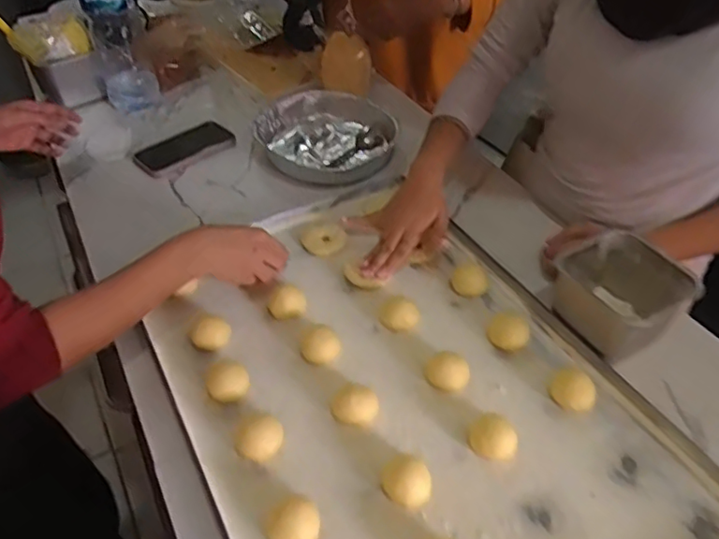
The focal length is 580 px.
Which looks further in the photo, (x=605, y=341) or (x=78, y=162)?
(x=78, y=162)

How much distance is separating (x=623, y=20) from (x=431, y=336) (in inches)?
15.28

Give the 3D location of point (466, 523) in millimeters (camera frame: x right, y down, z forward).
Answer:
(93, 220, 503)

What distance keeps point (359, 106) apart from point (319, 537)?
66.5 cm

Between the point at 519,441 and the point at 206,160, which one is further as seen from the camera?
the point at 206,160

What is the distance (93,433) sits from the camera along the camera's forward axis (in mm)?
1375

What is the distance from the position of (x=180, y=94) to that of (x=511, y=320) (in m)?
0.706

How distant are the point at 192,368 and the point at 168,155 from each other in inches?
16.20

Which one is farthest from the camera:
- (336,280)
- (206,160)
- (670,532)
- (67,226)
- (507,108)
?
(507,108)

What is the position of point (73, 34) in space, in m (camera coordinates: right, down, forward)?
(-0.465, -0.383, 0.946)

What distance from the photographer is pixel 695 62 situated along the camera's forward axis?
59.3 centimetres

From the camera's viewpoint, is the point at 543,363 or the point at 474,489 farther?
the point at 543,363

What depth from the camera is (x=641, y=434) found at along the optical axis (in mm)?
564

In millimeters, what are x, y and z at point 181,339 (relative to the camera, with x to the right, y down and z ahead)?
(-195, 76, 635)

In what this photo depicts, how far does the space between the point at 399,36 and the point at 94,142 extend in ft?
1.841

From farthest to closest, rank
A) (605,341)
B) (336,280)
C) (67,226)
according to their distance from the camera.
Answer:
(67,226) > (336,280) > (605,341)

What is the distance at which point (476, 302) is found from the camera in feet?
2.259

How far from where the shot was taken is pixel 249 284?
65.4 cm

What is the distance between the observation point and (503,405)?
1.939 feet

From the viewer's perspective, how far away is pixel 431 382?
0.600 m

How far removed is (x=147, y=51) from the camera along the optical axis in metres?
1.010

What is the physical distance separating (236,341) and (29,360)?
20.4 centimetres

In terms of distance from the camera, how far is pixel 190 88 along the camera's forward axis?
1029 mm
